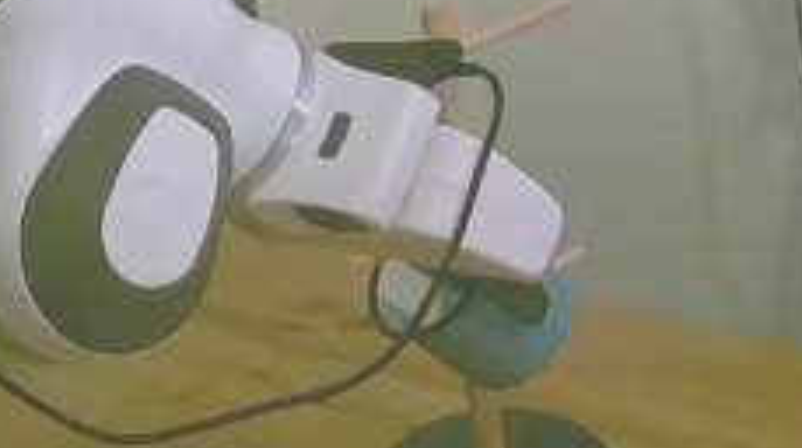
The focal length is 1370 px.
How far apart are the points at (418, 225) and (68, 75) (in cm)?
15.7
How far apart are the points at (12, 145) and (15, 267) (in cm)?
4.7
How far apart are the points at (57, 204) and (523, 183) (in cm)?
20.3
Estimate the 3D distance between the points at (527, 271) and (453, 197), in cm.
4.9
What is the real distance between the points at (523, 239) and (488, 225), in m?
0.02
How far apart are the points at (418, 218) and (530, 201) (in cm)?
5.3
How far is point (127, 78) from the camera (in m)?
0.53
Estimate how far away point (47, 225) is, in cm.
49.8
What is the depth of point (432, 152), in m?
0.58
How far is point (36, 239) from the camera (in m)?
0.50
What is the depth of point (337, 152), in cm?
58.1
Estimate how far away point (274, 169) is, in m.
0.59
